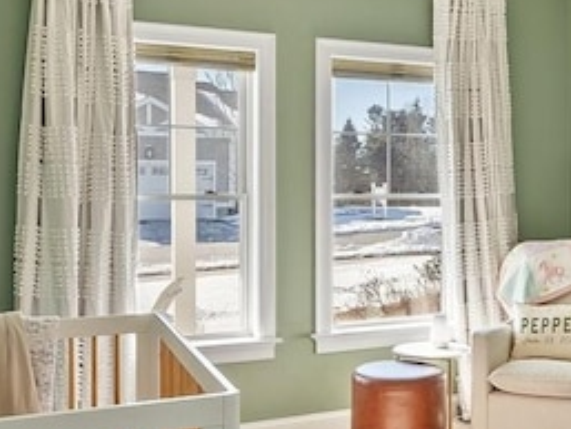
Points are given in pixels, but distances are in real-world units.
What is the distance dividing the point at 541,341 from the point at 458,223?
80cm

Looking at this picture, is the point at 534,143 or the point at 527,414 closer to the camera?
the point at 527,414

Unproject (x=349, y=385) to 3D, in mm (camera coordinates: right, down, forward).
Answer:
(334, 868, 4393)

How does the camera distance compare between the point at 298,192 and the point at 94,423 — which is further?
the point at 298,192

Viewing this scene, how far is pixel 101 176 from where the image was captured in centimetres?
384

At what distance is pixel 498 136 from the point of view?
4.46m

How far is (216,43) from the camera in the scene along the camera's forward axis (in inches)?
162

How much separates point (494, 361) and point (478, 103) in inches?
55.3

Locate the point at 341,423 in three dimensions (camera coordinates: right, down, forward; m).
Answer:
(0.29, 1.05, 4.37)

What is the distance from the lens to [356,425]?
383 cm

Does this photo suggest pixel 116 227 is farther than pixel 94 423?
Yes

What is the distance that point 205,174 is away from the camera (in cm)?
422

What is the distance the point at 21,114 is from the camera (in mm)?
3852

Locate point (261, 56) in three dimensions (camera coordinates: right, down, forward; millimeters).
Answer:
(-107, -758, 4194)

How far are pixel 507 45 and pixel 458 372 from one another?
1.80 meters

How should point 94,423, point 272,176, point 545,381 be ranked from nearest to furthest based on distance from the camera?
point 94,423
point 545,381
point 272,176

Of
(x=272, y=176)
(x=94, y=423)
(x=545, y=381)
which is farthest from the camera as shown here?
(x=272, y=176)

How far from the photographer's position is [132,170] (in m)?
3.89

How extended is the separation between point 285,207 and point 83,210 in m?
0.94

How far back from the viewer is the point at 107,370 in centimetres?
388

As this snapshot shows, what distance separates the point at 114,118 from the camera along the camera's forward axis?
3859 mm

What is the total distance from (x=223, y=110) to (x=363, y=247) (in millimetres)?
995

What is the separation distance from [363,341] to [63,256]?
4.96ft
